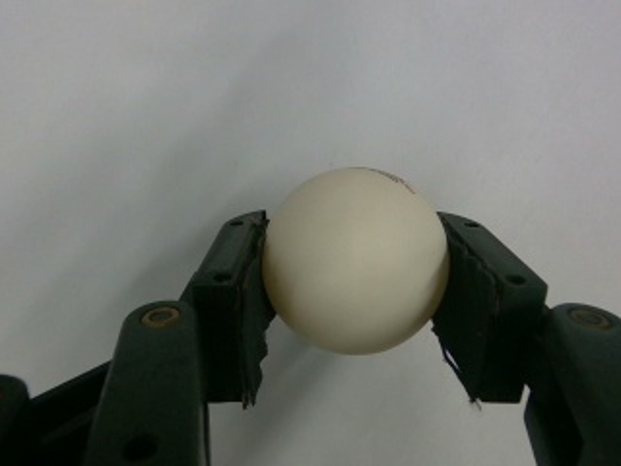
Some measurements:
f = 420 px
How far does the ball lie from the point of view of this shot?
=> Its depth is about 3 in.
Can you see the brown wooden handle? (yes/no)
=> No.
Find the distance between the spot at (499, 45) and the camera.
=> The camera is 6 in from the spot at (499, 45).
